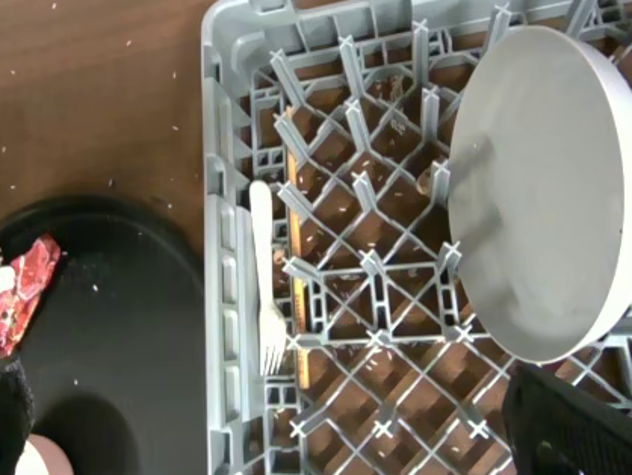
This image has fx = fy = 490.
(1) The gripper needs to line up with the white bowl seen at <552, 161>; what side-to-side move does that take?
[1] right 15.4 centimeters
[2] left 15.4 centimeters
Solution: [1] right 15.4 centimeters
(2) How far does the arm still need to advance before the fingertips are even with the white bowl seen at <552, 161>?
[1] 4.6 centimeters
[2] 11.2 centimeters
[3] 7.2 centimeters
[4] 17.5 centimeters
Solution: [4] 17.5 centimeters
